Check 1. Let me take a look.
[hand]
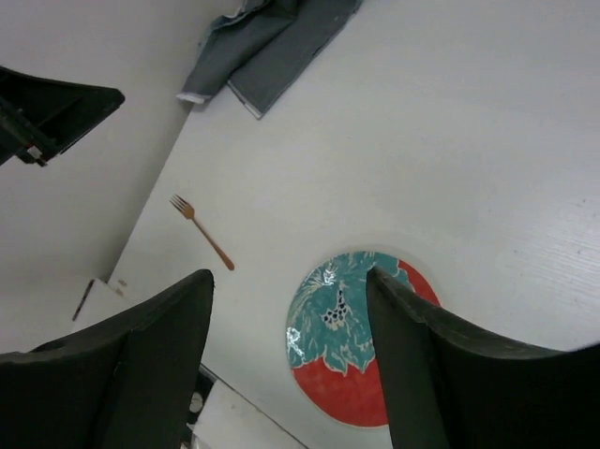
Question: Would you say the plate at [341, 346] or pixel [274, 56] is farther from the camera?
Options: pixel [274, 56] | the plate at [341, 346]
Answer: pixel [274, 56]

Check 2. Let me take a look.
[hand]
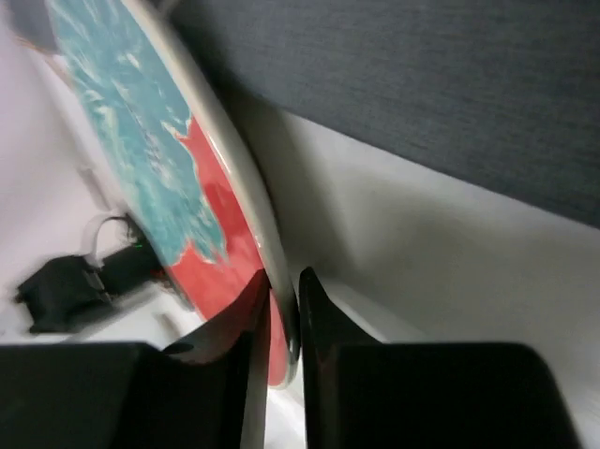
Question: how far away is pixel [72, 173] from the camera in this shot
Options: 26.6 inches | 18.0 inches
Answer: 26.6 inches

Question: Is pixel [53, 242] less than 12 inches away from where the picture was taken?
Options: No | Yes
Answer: No

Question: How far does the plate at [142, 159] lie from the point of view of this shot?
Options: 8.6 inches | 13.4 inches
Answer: 8.6 inches

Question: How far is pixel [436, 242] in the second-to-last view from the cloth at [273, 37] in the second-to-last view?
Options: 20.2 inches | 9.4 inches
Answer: 20.2 inches

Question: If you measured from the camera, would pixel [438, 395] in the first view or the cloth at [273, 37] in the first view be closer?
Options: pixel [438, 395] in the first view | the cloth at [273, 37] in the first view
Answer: pixel [438, 395] in the first view

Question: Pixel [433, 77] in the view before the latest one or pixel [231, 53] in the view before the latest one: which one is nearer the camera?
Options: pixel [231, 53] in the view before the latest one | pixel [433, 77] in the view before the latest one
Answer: pixel [433, 77] in the view before the latest one

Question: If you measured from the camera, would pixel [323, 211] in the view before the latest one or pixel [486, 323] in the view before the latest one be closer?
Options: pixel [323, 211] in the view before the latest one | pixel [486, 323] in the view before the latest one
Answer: pixel [486, 323] in the view before the latest one

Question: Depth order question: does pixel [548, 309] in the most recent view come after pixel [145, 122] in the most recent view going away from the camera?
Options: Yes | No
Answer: No

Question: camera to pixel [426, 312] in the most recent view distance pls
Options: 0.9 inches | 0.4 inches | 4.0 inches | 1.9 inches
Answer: 4.0 inches

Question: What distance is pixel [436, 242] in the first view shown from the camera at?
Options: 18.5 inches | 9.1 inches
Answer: 18.5 inches

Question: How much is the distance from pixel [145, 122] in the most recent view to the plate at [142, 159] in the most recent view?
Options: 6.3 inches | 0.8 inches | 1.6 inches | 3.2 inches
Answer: 1.6 inches

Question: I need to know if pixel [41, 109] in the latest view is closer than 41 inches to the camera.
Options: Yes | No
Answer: Yes

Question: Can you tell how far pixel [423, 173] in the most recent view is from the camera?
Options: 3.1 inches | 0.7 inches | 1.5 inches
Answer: 3.1 inches

